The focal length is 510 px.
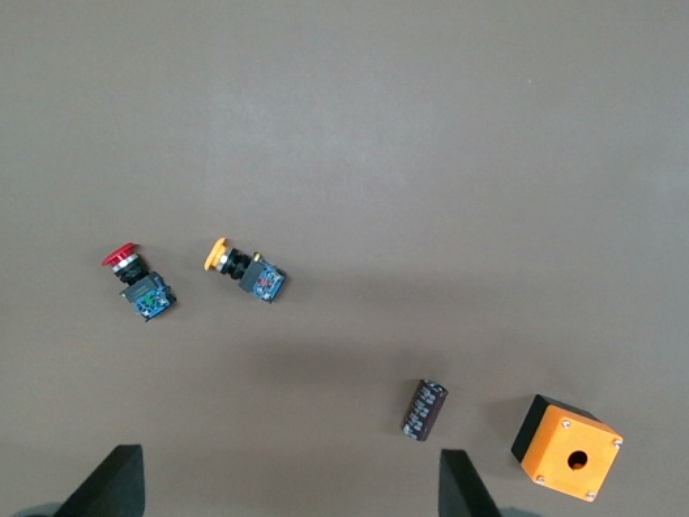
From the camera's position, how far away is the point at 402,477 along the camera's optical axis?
0.58 meters

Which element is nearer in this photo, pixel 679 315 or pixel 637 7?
pixel 637 7

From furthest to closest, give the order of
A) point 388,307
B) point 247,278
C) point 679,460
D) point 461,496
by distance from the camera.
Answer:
point 679,460, point 388,307, point 247,278, point 461,496

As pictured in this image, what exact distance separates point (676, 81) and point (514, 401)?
38.0cm

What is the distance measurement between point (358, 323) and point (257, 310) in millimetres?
110

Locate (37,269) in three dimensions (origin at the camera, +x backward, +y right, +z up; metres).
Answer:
(-0.529, -0.330, -0.012)

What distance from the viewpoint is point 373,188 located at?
53.6cm

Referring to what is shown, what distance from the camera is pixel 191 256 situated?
1.757 ft

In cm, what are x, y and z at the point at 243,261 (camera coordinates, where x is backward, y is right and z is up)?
(-51.5, -10.4, -0.4)

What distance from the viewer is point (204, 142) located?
523 mm

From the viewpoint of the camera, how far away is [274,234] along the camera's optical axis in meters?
0.54

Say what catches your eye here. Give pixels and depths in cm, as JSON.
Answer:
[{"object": "orange box", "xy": [568, 449], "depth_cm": 51.7}]

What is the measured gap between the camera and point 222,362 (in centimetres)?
55.0

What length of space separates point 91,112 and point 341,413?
0.42 m

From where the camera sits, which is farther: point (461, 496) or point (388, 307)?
point (388, 307)

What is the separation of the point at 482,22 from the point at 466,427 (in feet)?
1.43

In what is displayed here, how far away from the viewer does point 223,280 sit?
1.772 feet

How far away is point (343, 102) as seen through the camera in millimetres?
525
